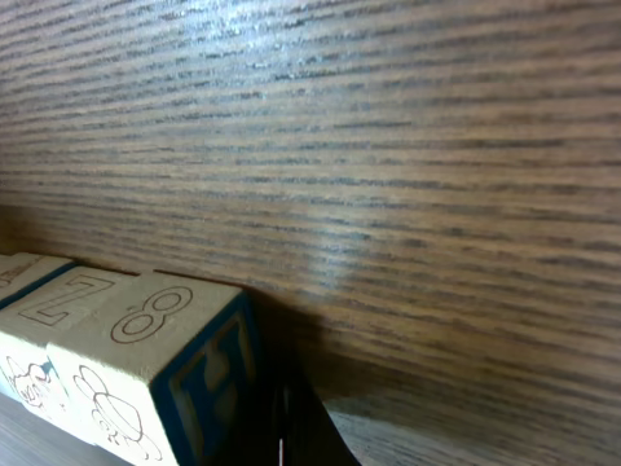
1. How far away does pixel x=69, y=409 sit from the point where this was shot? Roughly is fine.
9 cm
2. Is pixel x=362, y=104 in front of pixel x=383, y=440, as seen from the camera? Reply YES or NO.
YES
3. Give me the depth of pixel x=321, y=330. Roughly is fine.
8 cm
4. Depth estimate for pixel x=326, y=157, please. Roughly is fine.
7 cm
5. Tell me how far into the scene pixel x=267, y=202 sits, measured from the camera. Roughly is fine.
8 cm
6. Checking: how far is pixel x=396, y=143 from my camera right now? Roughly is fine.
6 cm
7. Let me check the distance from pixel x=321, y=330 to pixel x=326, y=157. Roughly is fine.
4 cm
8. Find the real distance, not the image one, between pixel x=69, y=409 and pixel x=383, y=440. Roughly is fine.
7 cm
